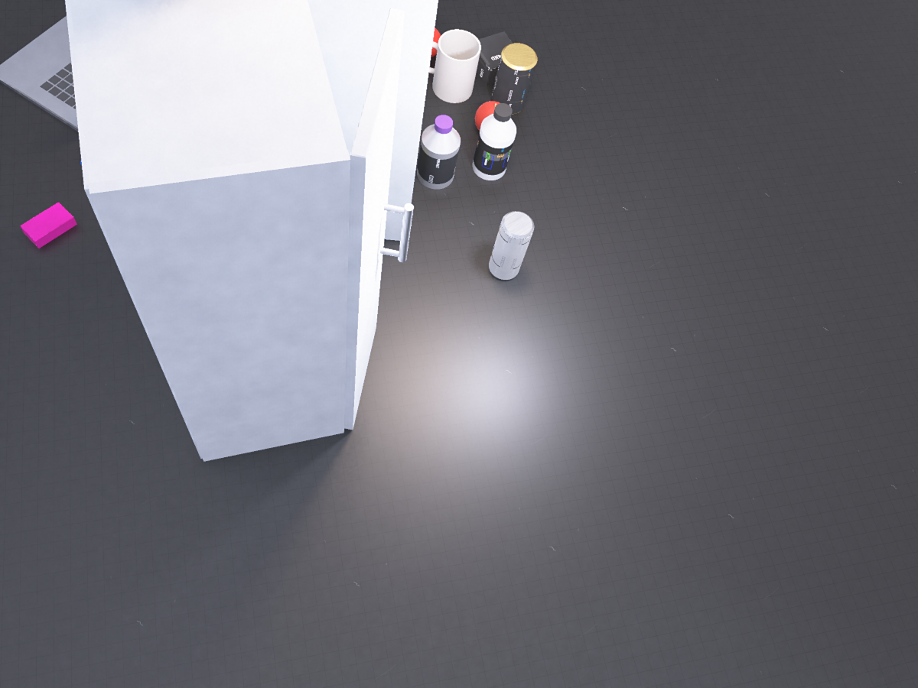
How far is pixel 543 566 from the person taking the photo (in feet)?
4.045

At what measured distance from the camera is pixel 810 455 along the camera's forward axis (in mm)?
1371

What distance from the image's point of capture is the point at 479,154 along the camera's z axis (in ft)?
4.904

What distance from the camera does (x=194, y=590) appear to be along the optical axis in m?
1.156

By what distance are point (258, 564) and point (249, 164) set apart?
2.216 feet

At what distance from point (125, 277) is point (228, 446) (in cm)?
48.3

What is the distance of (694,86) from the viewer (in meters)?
1.712

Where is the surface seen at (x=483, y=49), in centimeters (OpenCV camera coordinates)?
(4.6, -56.6, 162.4)

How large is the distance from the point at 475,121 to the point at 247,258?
859mm

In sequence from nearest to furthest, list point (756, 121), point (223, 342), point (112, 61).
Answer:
1. point (112, 61)
2. point (223, 342)
3. point (756, 121)

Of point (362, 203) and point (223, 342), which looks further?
point (223, 342)

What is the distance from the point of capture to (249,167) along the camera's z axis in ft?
2.280

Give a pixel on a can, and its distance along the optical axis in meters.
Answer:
(511, 245), 1.347 meters

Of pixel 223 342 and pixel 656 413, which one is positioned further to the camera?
pixel 656 413

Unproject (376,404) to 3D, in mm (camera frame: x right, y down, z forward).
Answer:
(-128, 94, 1313)

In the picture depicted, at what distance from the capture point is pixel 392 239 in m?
1.449

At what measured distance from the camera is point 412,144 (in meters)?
1.228

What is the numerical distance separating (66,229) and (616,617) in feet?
3.457
